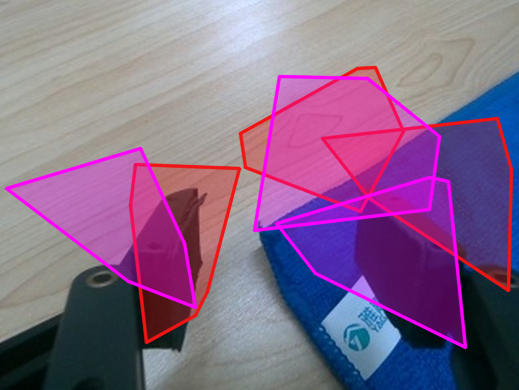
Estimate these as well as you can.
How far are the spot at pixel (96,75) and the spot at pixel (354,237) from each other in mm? In the real scene, the spot at pixel (96,75) and the spot at pixel (354,237) are separated by 143 mm, point to point.
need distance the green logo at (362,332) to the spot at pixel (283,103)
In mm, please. distance from the green logo at (362,332) to the spot at pixel (283,103) is roughly 104 mm
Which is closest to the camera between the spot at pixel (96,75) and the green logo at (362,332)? When the spot at pixel (96,75) and the green logo at (362,332) are compared by distance to the camera, the closer is the green logo at (362,332).
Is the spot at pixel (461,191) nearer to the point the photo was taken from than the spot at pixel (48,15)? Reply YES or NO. YES
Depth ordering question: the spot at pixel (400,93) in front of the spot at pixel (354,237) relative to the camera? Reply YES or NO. NO
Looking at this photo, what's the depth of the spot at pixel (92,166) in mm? The z-distance from the camera to the spot at pixel (92,166) is 145 mm.
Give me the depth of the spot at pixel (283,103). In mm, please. From the lens, the spot at pixel (283,103) is about 168 mm away.
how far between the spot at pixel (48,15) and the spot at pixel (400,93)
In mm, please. The spot at pixel (400,93) lies at a distance from the spot at pixel (48,15) of about 194 mm.
